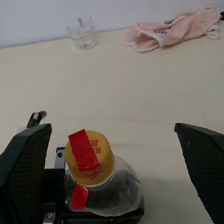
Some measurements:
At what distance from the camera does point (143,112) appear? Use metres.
Relative to the camera, point (143,112) sits at a depth of 0.342 metres.
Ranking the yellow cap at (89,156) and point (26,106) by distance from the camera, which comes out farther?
Of the yellow cap at (89,156) and point (26,106), the more remote from the camera is point (26,106).
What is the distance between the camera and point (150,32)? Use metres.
The camera is separated from point (150,32) by 0.463 metres.
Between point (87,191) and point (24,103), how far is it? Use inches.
The distance of point (24,103) from point (87,191) is about 15.1 inches.
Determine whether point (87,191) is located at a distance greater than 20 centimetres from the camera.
no
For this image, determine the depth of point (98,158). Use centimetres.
Point (98,158) sits 10.1 centimetres from the camera.
